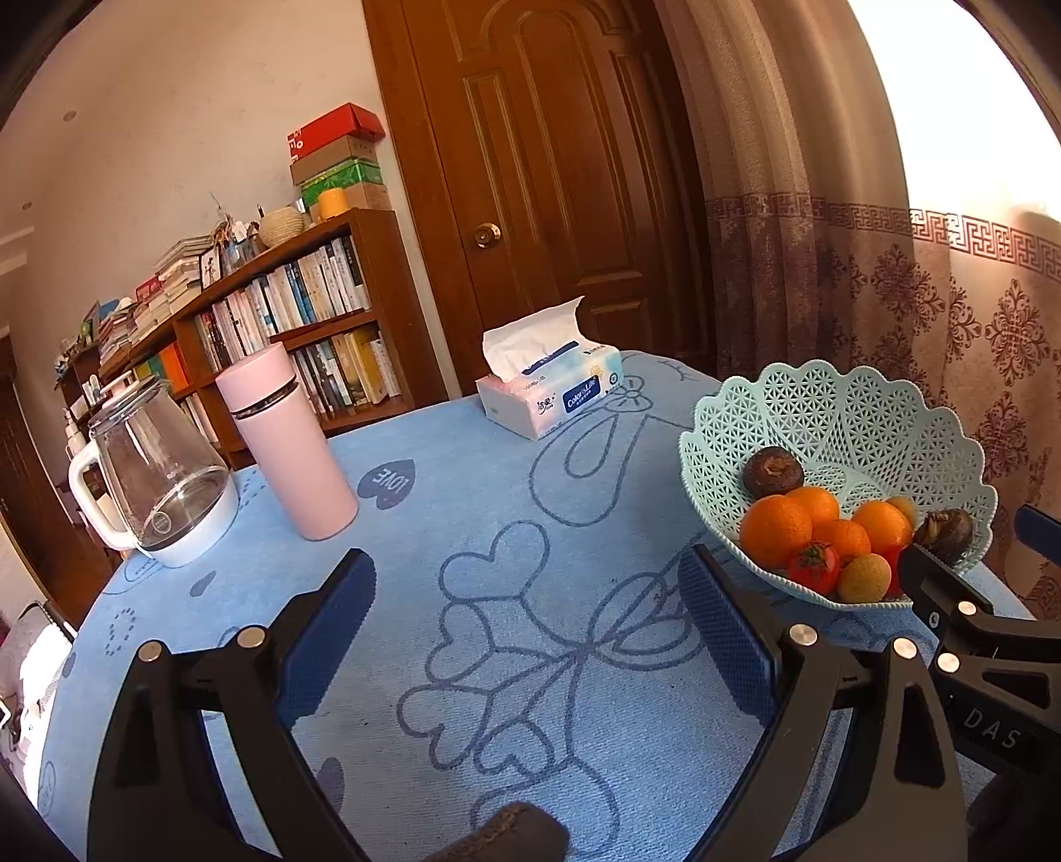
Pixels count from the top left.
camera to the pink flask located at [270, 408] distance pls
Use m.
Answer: 0.262 m
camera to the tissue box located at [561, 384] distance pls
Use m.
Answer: 0.377 m
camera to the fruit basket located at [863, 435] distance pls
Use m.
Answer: 0.232 m
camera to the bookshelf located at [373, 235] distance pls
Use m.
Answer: 0.885 m
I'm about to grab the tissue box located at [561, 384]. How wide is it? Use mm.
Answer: 65 mm
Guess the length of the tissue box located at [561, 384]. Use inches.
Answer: 5.8 in
